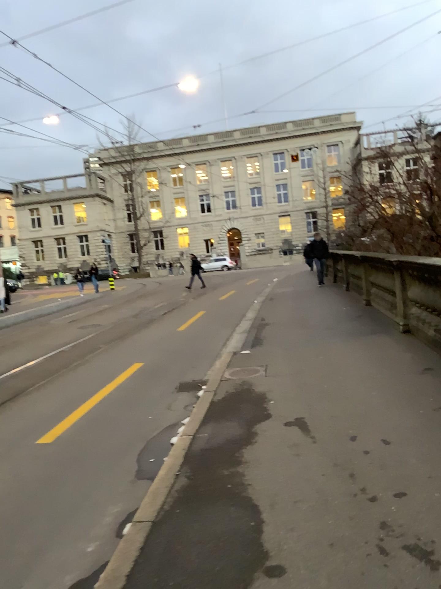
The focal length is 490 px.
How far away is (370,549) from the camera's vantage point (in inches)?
90.4

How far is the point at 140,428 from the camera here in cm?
459

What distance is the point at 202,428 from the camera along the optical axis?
423 cm

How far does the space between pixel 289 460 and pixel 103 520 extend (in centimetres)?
128

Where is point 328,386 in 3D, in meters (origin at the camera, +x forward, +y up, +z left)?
(4.87, -0.98, -1.09)

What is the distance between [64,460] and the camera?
4.11m

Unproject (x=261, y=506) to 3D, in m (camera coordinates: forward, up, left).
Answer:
(2.82, -1.26, -0.25)

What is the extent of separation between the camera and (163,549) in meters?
2.50

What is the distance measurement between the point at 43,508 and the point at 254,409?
77.6 inches

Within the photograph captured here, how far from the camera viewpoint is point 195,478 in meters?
3.30

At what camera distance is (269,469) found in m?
3.26

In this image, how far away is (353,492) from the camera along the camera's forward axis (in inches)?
111

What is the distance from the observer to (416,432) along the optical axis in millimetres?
3533

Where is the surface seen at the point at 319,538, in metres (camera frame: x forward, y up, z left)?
(2.43, -1.25, -0.50)
